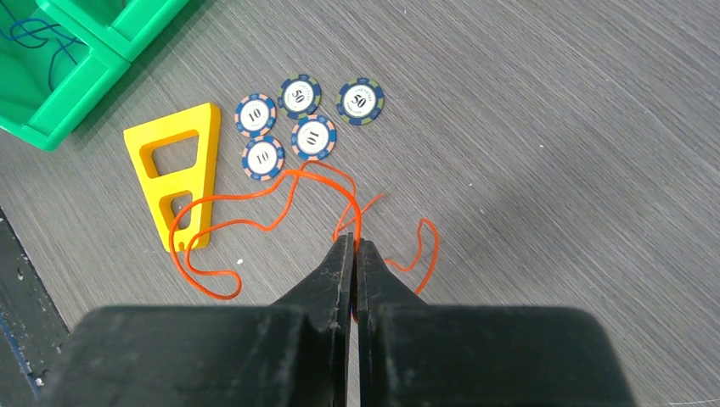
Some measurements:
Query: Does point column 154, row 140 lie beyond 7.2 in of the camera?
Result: Yes
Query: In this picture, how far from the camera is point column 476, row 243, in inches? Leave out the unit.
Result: 10.9
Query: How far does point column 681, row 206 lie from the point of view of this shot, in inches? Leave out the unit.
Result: 9.7
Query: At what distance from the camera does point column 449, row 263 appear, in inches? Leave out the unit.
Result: 11.0
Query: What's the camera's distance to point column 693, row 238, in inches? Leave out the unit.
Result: 9.6
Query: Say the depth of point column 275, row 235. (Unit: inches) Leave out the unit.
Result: 12.4
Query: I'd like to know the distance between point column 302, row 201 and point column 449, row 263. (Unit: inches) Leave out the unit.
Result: 5.1
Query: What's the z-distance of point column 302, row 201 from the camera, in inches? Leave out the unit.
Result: 12.3
